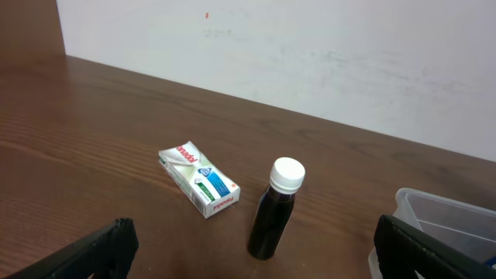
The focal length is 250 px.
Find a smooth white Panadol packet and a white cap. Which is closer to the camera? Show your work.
Smooth white Panadol packet: pixel (211, 190), depth: about 29.5 cm
White cap: pixel (288, 170), depth: about 22.2 cm
Comparison: 22.2 < 29.5
Closer: white cap
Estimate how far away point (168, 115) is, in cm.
48.6
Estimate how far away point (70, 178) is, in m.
0.31
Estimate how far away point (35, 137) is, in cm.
36.0
